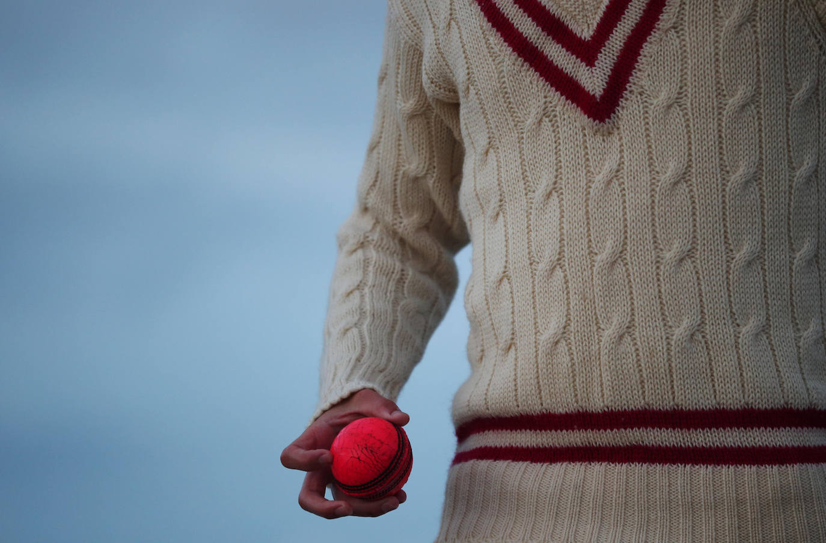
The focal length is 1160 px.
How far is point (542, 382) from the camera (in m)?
0.935
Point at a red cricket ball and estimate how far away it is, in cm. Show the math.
Position in the image: (371, 458)
Opposite edges: (346, 493), (395, 425)
Size in pixels = sqrt((395 - 346)**2 + (493 - 425)**2) = 84 px
Actual size ~ 7.1 cm
Distance from the camera = focal length * actual size / size in pixels = 1160 * 7.1 / 84 = 98.0 cm
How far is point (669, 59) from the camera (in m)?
0.925
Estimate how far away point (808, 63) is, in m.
0.916
